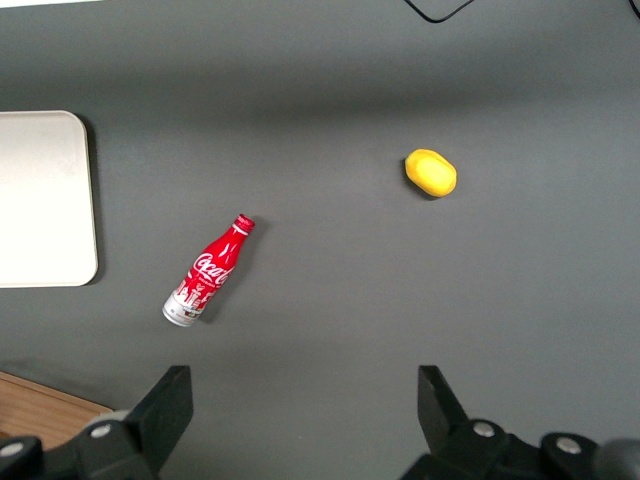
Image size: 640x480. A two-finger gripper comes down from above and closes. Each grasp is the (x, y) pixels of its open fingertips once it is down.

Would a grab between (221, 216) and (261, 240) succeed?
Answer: No

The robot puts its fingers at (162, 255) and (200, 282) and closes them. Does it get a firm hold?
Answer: No

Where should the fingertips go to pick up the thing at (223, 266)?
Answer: [[193, 255], [231, 284]]

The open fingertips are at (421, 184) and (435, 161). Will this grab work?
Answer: No

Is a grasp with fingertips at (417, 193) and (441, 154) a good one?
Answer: Yes

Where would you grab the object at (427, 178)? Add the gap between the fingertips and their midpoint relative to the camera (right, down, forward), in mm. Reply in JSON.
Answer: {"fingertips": [[414, 193], [442, 152]], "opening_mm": 73, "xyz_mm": [157, -102, 581]}

